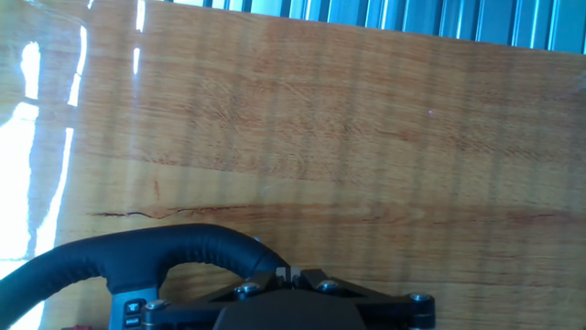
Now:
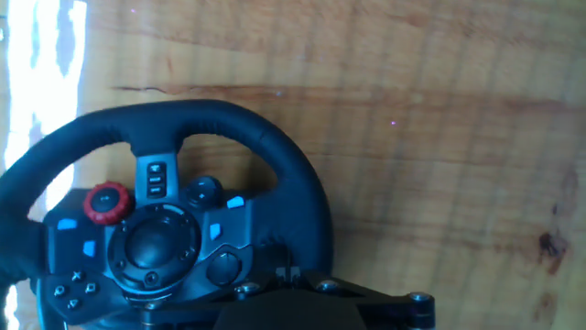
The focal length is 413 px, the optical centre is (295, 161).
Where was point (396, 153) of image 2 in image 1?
[402, 274]
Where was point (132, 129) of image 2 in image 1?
[110, 261]
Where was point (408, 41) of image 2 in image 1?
[403, 156]
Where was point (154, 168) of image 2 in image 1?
[132, 307]
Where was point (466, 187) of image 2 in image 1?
[483, 310]
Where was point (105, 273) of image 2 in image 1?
out of view
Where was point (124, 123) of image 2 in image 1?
[101, 254]
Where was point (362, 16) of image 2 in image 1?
[354, 134]
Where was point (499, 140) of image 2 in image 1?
[511, 256]
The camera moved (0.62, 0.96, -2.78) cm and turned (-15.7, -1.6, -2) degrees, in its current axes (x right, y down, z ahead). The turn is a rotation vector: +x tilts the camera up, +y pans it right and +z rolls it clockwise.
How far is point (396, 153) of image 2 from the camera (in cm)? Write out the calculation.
Same point in image 1: (402, 274)
Lens distortion: small
Corrected for the turn = (402, 274) rotated by (15.7, 1.6, 2) degrees = (408, 162)
Disparity in x = 408 - 396 = 12 px
Pixels from centre = 408 - 295 = 113 px
Depth = (focal length × move right - pixels from centre × move ahead) / disparity = (413 × 0.62 - 113 × (-2.78)) / 12 = (256.06 - (-314.14)) / 12 = 570.2 / 12 = 47.5 cm
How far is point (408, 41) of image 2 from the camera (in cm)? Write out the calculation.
Same point in image 1: (403, 156)
Lens distortion: small
Corrected for the turn = (403, 156) rotated by (15.7, 1.6, 2) degrees = (422, 43)
Disparity in x = 422 - 408 = 14 px
Pixels from centre = 422 - 295 = 127 px
Depth = (focal length × move right - pixels from centre × move ahead) / disparity = (413 × 0.62 - 127 × (-2.78)) / 14 = (256.06 - (-353.06)) / 14 = 609.12 / 14 = 43.5 cm
